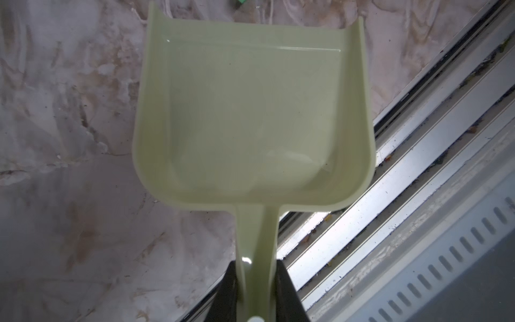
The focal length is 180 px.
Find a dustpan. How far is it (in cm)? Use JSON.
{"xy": [251, 112], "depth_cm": 11.3}
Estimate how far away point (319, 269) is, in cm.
15.5
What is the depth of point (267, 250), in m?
0.081
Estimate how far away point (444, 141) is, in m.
0.142
